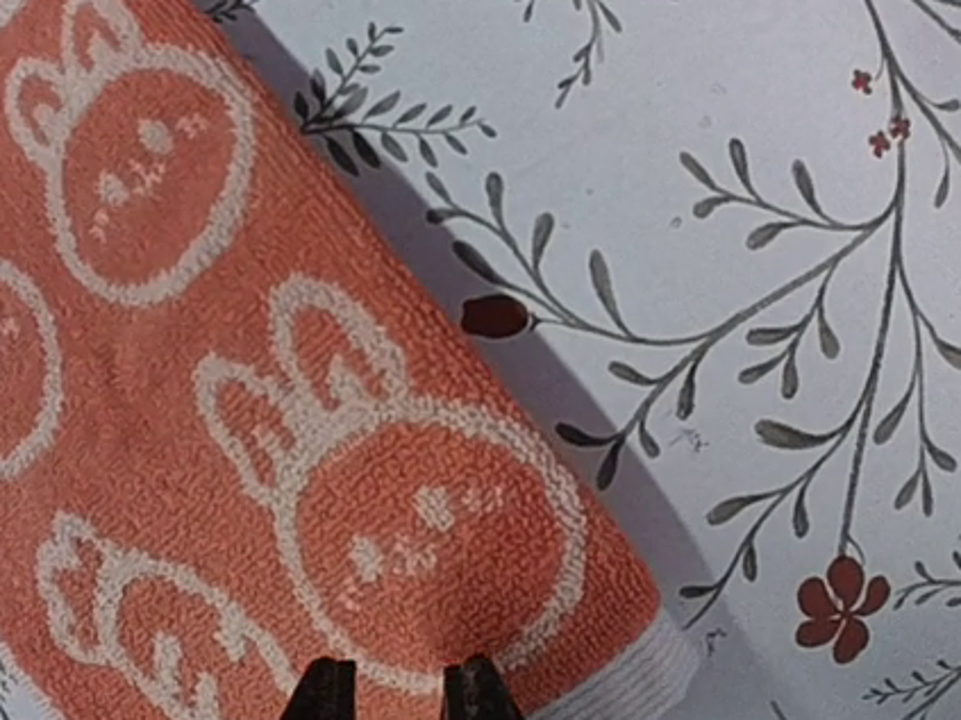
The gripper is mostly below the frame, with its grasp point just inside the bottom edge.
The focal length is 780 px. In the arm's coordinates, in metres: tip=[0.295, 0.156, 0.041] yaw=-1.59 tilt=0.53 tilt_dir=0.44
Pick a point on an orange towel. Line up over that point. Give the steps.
Orange towel: at (205, 453)
Going straight down, the gripper lands at: (431, 624)
Gap right in the picture ~ -0.041 m
Gap up in the picture ~ 0.026 m
Picture right, in the arm's axes = (cos(yaw), sin(yaw)) = (cos(-1.59), sin(-1.59)) = (-0.019, -1.000)
Picture up, in the arm's axes = (-sin(yaw), cos(yaw)) = (1.000, -0.019)
Move = gap right * picture right + gap up * picture up = -0.041 * (-0.019, -1.000) + 0.026 * (1.000, -0.019) = (0.027, 0.041) m
New position = tip + move = (0.295, 0.156) + (0.027, 0.041) = (0.322, 0.197) m
Length of the move = sqrt(0.027**2 + 0.041**2) = 0.049 m
Lined up to begin with (within 0.02 m)? 0.049 >= 0.02, so no
